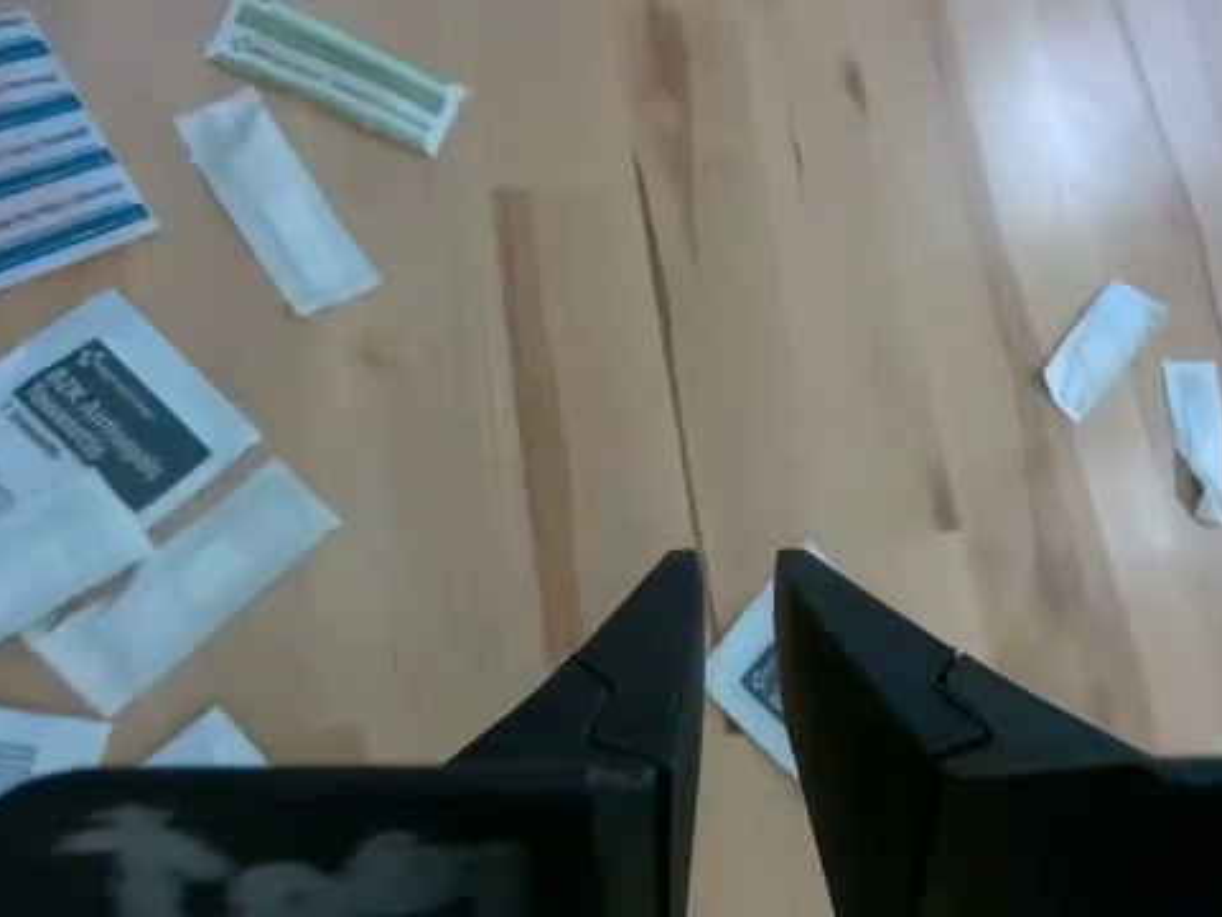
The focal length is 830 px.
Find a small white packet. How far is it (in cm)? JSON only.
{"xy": [266, 189], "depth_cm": 20.6}
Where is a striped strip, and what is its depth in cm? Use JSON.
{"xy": [85, 161], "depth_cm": 19.3}
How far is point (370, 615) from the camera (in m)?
0.193
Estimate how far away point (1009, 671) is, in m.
0.248
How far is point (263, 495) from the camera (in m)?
0.190
